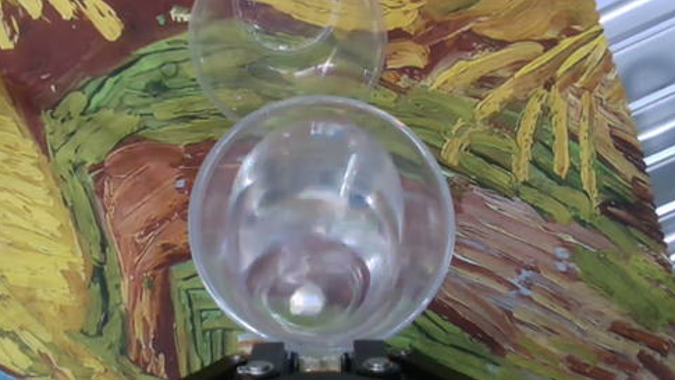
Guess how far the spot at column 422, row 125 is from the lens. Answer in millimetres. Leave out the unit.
354
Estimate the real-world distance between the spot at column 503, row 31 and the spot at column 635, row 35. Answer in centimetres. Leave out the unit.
7
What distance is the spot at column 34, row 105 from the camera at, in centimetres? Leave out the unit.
33
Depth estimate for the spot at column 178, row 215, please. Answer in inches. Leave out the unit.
15
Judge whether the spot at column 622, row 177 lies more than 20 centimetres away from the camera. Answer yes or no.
Yes
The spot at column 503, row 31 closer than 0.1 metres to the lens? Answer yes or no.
No
